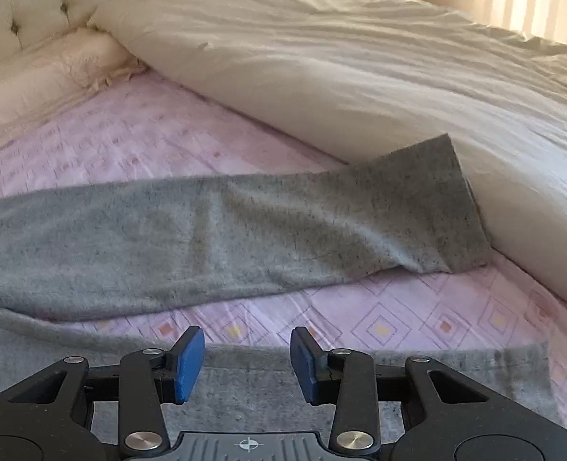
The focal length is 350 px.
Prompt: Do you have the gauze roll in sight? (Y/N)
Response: N

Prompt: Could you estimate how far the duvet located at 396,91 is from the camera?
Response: 40.2 centimetres

